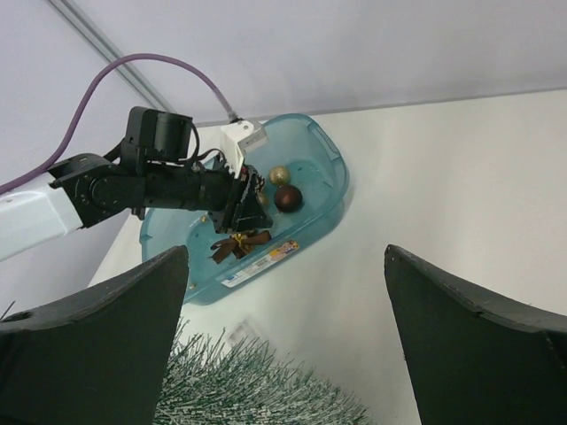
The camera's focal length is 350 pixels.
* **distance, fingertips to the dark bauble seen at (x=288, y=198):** 42 cm
